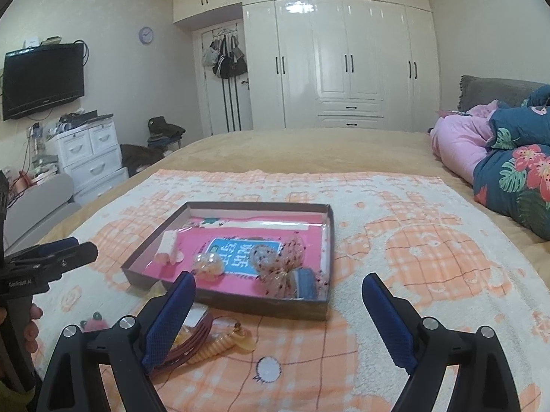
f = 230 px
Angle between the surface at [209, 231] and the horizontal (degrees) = 1
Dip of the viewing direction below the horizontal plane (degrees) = 26
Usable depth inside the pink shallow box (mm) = 27
